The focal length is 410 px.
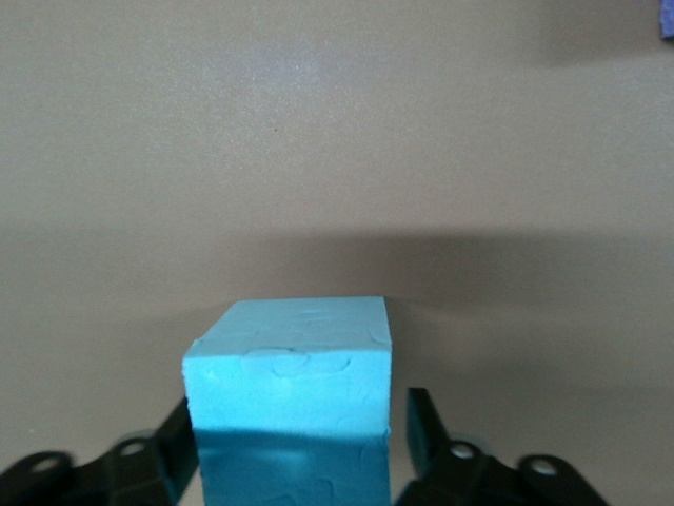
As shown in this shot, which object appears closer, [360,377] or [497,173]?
[360,377]

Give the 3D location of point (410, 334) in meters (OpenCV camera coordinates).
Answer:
(0.031, 0.035, 0.178)

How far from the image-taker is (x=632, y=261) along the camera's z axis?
164 millimetres

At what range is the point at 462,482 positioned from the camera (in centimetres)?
9.6

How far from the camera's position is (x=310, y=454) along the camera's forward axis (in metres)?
0.125

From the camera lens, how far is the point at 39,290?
0.188m

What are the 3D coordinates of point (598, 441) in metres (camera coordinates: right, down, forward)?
(0.114, 0.082, 0.178)

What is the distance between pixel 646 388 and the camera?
6.77 inches

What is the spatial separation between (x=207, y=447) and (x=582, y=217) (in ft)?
0.532

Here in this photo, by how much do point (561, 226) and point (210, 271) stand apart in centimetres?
14.9

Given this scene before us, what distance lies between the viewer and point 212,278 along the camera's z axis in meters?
0.180

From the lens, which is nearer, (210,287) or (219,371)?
(219,371)

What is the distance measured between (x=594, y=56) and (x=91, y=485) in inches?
8.40

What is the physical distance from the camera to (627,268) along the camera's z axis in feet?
0.540

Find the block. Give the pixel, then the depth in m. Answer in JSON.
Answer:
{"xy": [289, 412], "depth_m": 0.123}

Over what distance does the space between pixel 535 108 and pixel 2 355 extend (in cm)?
26.5

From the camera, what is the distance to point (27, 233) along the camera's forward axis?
18.4 cm

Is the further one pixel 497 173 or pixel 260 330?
pixel 497 173
